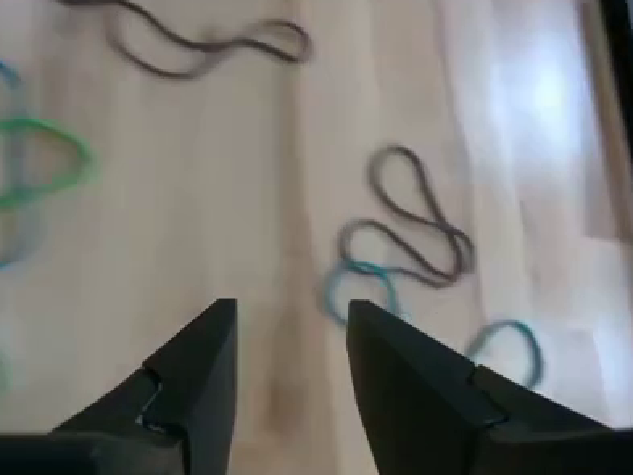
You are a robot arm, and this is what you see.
Depth-wise, point (393, 292) or point (264, 408): which comes first?
Answer:
Point (264, 408).
Depth-wise, point (590, 195) or point (119, 102): which comes first?
Answer:
Point (119, 102).
Depth-wise, point (400, 329) or point (116, 300): which comes first?
Answer:
Point (400, 329).
How far is point (598, 37) from where the picture was taken in centimeters?
Answer:
38.1 cm.
Using depth, how far is point (393, 292) from point (119, 102) in centimeters?
Answer:
15.8 cm.
